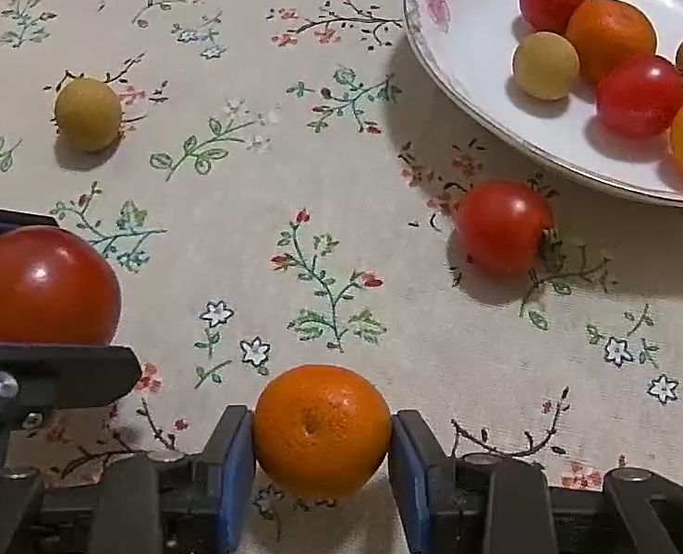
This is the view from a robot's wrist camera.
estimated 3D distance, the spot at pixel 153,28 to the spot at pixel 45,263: 17.9 cm
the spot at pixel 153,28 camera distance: 29.5 cm
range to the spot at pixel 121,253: 22.6 cm
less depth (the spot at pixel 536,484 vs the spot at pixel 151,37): The spot at pixel 536,484
